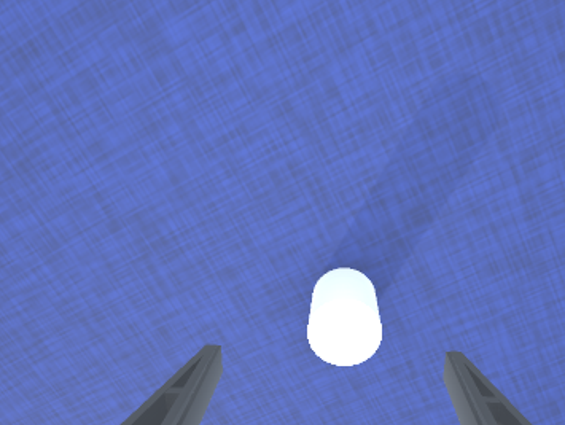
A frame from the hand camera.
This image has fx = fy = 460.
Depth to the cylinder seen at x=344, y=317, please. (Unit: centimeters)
17.5
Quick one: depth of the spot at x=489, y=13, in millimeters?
179
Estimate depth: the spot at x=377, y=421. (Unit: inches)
8.8
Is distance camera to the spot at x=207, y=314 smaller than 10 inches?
Yes
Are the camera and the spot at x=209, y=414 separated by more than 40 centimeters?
No
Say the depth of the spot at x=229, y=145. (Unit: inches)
8.0
